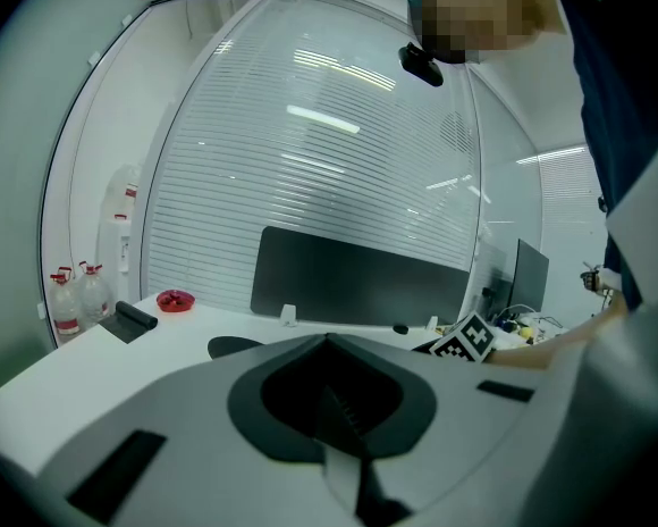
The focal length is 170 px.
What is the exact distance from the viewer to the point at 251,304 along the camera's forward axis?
1.403ft

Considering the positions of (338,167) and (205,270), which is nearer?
(205,270)

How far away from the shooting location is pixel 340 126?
44.0 cm

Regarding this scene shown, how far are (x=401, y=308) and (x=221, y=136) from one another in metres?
0.77

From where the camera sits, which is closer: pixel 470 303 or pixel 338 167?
pixel 338 167

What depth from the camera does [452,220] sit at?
0.60 m

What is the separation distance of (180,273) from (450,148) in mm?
1098

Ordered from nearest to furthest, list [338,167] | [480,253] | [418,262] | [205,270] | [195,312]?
[195,312], [205,270], [338,167], [418,262], [480,253]

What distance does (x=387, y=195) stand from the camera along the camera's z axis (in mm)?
514

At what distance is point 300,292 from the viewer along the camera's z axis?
0.45 m

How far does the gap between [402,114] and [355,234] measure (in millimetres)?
506

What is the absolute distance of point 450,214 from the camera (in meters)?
0.60

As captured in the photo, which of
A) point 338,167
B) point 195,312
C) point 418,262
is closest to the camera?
point 195,312

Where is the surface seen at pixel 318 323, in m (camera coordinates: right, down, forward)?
(-0.031, 0.175, 0.490)

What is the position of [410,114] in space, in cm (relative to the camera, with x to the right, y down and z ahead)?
(31.9, -56.7, 48.9)

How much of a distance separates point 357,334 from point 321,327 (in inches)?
4.26

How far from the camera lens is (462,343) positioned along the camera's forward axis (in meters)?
0.21

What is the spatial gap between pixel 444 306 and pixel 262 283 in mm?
657

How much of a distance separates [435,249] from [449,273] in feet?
0.35

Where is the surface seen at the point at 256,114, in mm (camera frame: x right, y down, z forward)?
(-210, -437, 375)

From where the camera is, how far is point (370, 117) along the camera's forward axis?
457 millimetres

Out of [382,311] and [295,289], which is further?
[382,311]

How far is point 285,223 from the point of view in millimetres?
451
